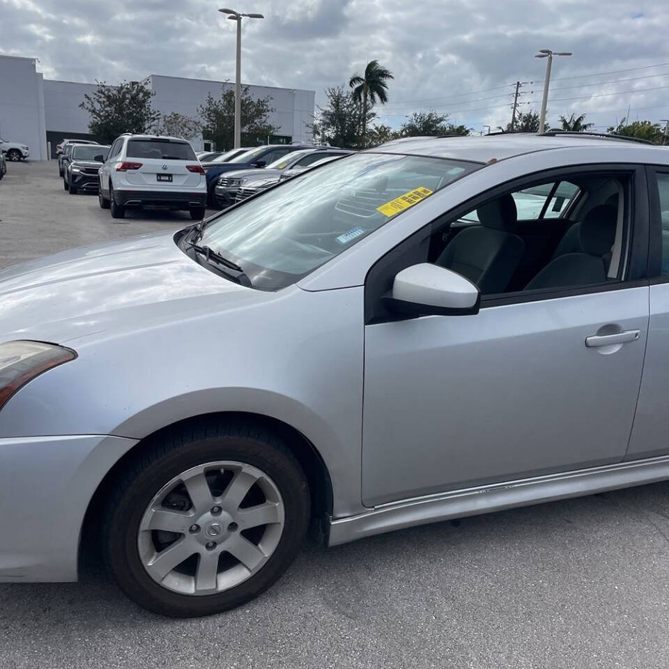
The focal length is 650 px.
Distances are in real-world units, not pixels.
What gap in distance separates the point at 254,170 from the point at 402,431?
12.6 meters

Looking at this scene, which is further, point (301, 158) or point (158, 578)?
point (301, 158)

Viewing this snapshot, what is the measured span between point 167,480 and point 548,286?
1717mm

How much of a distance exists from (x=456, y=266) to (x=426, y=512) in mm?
1249

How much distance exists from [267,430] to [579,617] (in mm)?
1342

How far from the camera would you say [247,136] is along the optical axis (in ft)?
130

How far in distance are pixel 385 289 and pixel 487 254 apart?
0.99 meters

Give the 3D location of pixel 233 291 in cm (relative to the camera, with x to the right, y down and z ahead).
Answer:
(-35, -15, 229)

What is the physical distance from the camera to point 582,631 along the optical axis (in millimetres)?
2309

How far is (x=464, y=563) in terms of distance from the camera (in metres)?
2.67

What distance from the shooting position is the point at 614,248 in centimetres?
275

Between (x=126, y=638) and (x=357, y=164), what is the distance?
2.29m

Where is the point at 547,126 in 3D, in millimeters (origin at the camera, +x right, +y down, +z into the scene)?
(12531, -12244, 38469)

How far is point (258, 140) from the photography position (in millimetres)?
41531

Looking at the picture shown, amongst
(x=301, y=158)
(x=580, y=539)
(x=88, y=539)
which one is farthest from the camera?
(x=301, y=158)

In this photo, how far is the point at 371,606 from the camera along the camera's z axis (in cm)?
239

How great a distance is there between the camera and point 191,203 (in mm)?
12953

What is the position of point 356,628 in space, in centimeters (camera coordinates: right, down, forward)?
(8, 103, 228)

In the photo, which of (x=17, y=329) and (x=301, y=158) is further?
(x=301, y=158)

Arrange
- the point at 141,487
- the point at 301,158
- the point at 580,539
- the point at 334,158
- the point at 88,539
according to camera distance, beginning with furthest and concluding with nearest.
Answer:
the point at 301,158
the point at 334,158
the point at 580,539
the point at 88,539
the point at 141,487

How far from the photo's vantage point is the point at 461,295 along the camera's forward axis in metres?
2.12

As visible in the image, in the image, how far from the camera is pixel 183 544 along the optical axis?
85.4 inches

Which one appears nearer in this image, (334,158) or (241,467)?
(241,467)
